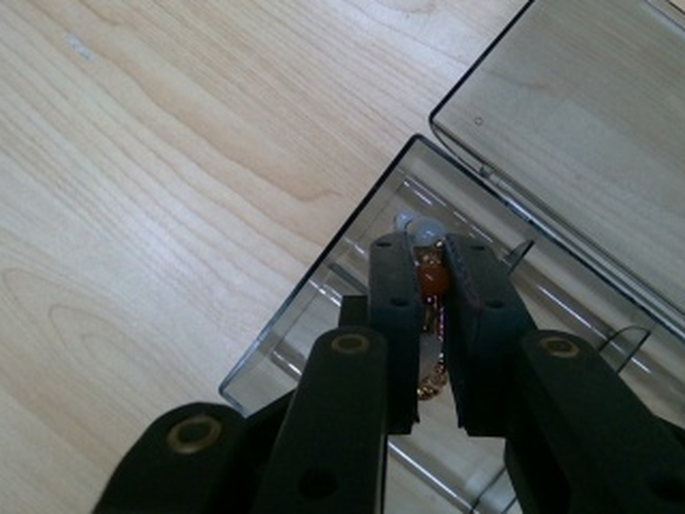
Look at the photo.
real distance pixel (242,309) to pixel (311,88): 10.8 cm
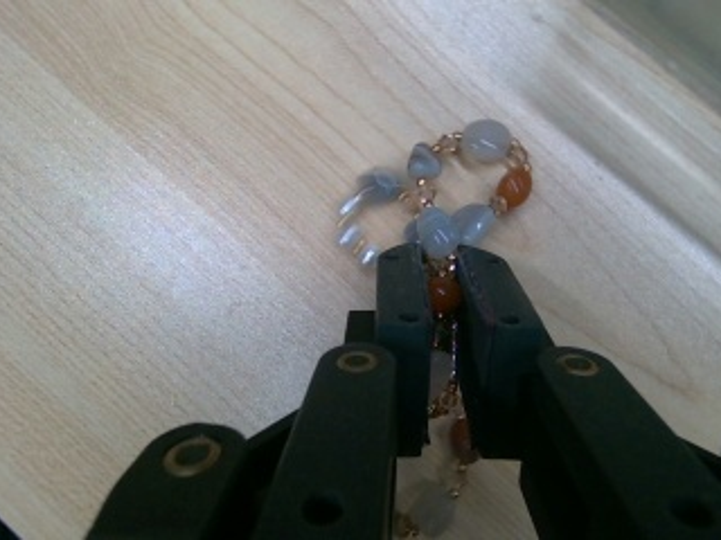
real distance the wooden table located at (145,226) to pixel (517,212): 8.9 cm
